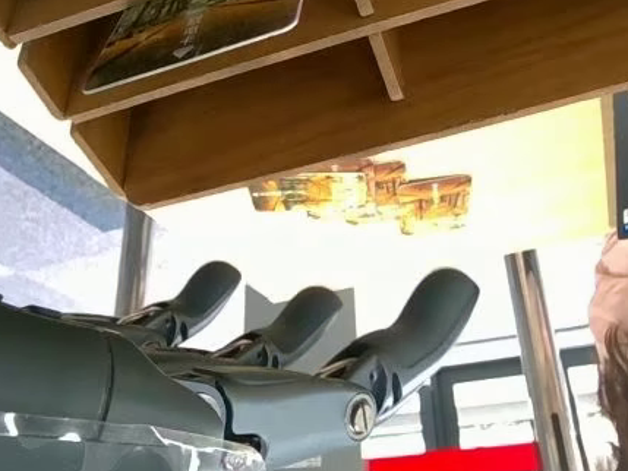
which of point (549,419) and point (116,209) does the camera see from farther away
Answer: point (116,209)
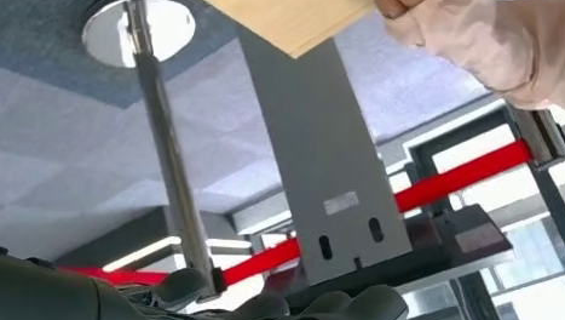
which of point (381,192) and point (113,87) does the camera see from farther away
Answer: point (113,87)
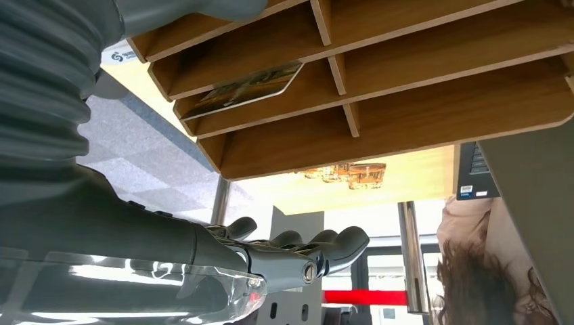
which of point (301,300) and point (539,47) does the camera see from farther away
Answer: point (301,300)
